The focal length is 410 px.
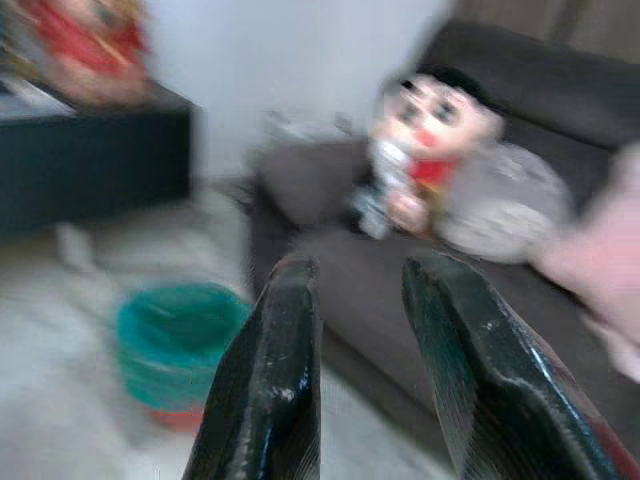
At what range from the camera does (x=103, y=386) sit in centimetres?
94.6

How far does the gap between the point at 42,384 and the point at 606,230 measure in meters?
1.311

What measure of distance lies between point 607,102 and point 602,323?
496 millimetres

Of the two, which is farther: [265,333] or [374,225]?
[374,225]

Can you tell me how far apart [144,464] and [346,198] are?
72.7 centimetres

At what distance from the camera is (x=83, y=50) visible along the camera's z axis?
104.3cm

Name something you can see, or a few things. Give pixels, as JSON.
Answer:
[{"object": "sofa", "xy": [396, 267]}]

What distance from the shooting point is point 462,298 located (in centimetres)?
7.1

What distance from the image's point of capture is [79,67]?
104.1 centimetres

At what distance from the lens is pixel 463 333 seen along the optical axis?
6.4 centimetres

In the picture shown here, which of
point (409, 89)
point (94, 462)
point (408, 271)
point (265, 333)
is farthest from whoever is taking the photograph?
point (409, 89)

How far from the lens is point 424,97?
948mm

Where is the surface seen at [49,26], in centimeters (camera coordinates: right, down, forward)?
(-68.2, -53.3, 99.9)

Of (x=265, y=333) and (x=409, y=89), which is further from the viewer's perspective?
(x=409, y=89)

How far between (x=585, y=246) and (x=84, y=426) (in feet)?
3.852

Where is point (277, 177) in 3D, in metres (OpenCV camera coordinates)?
(-0.098, -0.137, 0.904)

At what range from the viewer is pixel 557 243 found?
37.05 inches

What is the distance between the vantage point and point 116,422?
891 mm
